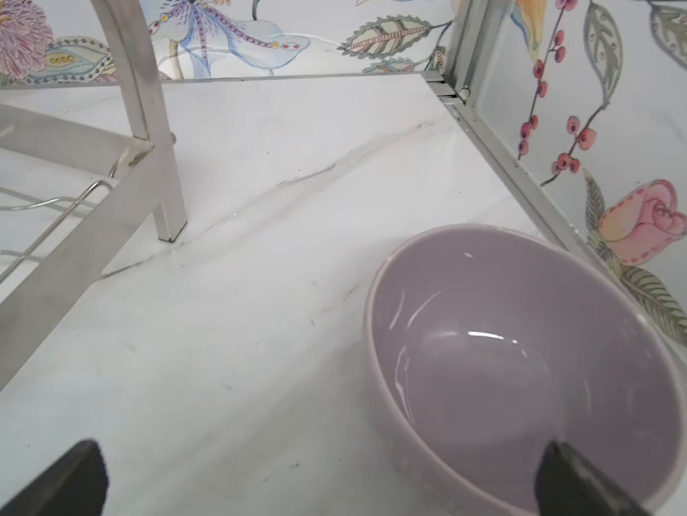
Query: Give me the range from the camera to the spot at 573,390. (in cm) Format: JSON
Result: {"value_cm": 20.4}
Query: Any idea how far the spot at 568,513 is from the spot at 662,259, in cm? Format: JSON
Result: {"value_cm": 29.6}
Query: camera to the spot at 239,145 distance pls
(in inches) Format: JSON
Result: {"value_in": 13.4}
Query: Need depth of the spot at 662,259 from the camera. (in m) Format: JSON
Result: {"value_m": 0.324}
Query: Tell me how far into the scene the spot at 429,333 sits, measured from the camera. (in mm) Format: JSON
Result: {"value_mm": 217}
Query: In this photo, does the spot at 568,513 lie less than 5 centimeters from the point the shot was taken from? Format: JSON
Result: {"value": false}
